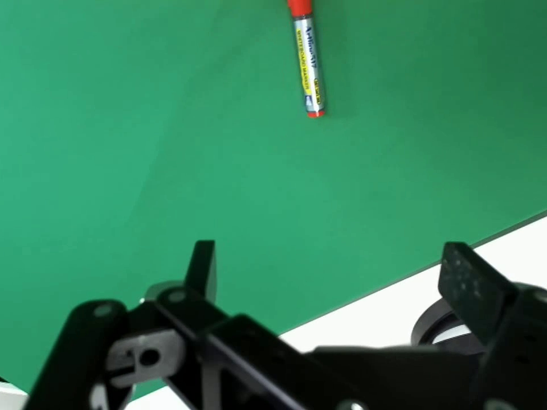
the spot at (461,42) or the spot at (188,255) in front:
The spot at (461,42)
the spot at (42,319) or the spot at (13,180) in front:
The spot at (13,180)
the spot at (520,64) or the spot at (141,201) in front:
The spot at (520,64)
lens-to-spot at (231,148) distance:
442 millimetres
distance the spot at (141,201) to the spot at (461,42):
364 millimetres
